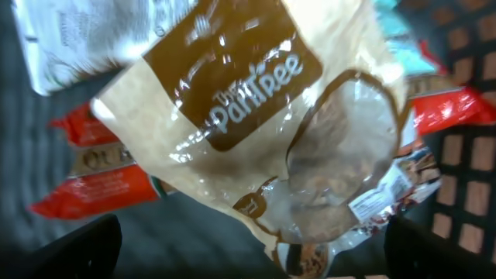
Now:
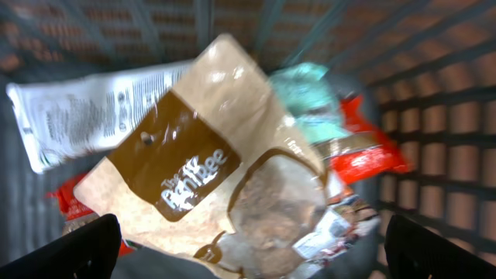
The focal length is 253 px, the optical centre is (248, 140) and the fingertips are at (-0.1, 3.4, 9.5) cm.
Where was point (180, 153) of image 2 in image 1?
[244, 52]
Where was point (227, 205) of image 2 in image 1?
[294, 134]
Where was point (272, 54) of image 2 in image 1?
out of view
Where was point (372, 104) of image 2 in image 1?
[443, 47]
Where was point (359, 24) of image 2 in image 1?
out of view
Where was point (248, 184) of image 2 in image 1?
[324, 108]
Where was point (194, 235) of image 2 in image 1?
[240, 177]
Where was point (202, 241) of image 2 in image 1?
[246, 187]
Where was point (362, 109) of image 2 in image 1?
[432, 52]
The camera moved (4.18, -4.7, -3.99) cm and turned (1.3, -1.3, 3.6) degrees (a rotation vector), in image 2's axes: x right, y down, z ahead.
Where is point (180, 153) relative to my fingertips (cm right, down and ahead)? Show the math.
In image 1: (244, 52)
Lens distortion: small
With the camera's turn undone = (244, 52) rotated by (-1.3, 1.3, -3.6) degrees = (244, 59)
Disparity in y = 59 − 153 = -94 px
Pixels from centre = 59 − 140 = -81 px
Depth = (focal length × move down − pixels from centre × move ahead) / disparity = (253 × (-4.7) − (-81) × (-3.99)) / (-94) = (-1189.1 − 323.19) / (-94) = -1512.29 / (-94) = 16.1 cm
Right of the camera = (x − centre x) × depth / focal length = (180 − 248) × 16.1 / 253 = -4.3 cm
Down from the camera = (y − centre y) × depth / focal length = (153 − 140) × 16.1 / 253 = 0.8 cm
From the fingertips = (right, down, depth) − fingertips = (-4.3, 0.8, 16.1) − (-0.1, 3.4, 9.5) = (-4.2, -2.6, 6.6) cm
Is that point where the fingertips would close? no
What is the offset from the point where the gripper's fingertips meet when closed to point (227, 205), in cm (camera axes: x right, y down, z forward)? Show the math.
In image 1: (294, 134)
Lens distortion: small
With the camera's turn undone = (294, 134) rotated by (-1.3, 1.3, -3.6) degrees = (300, 137)
Disparity in x = 300 − 227 = 73 px
Pixels from centre = 300 − 248 = 52 px
Depth = (focal length × move right − pixels from centre × move ahead) / disparity = (253 × 4.18 − 52 × (-3.99)) / 73 = (1057.54 − (-207.48)) / 73 = 1265.02 / 73 = 17.3 cm
Right of the camera = (x − centre x) × depth / focal length = (227 − 248) × 17.3 / 253 = -1.4 cm
Down from the camera = (y − centre y) × depth / focal length = (205 − 140) × 17.3 / 253 = 4.4 cm
From the fingertips = (right, down, depth) − fingertips = (-1.4, 4.4, 17.3) − (-0.1, 3.4, 9.5) = (-1.3, 1.0, 7.8) cm
Is that point where the fingertips would close? no
